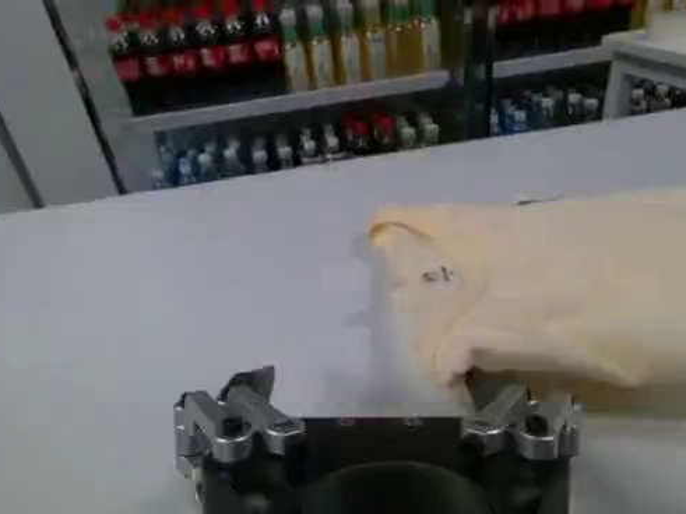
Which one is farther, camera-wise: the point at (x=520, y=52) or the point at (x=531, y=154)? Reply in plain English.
I'd go with the point at (x=520, y=52).
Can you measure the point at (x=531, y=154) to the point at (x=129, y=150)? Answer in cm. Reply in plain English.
They're about 110.2 cm apart.
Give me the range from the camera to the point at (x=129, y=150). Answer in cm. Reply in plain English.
About 126.1 cm from the camera.
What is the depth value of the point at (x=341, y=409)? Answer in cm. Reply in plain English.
25.0 cm.
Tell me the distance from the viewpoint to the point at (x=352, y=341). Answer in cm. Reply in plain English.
Maybe 29.6 cm.
